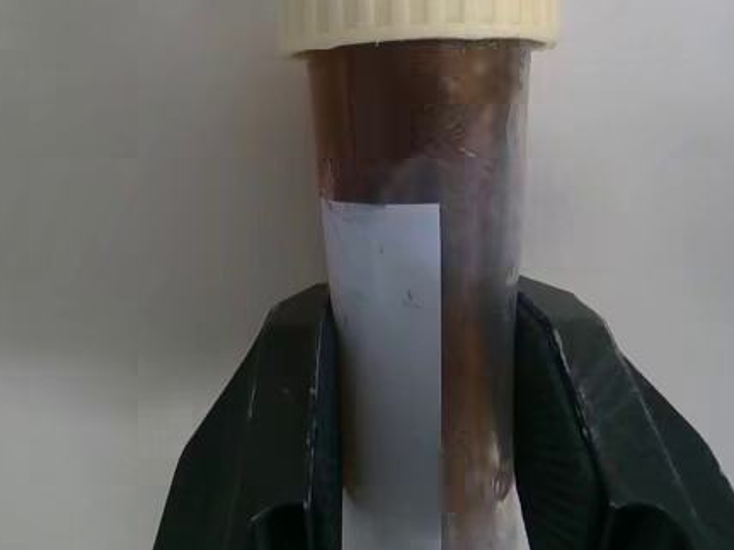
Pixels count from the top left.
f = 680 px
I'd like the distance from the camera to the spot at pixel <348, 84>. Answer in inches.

Around 2.8in.

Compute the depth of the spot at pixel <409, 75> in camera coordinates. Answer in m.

0.069m, roughly.

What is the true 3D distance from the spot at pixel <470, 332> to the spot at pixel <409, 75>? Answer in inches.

Somewhere around 1.1in.

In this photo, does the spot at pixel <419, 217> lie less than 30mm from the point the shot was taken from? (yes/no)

no

